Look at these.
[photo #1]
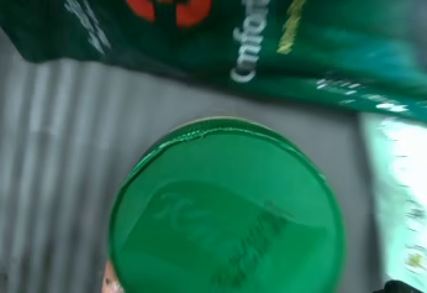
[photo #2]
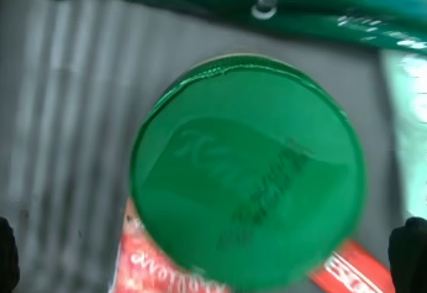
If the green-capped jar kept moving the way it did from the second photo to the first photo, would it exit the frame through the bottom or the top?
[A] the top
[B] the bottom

B

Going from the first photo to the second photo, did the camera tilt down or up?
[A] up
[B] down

B

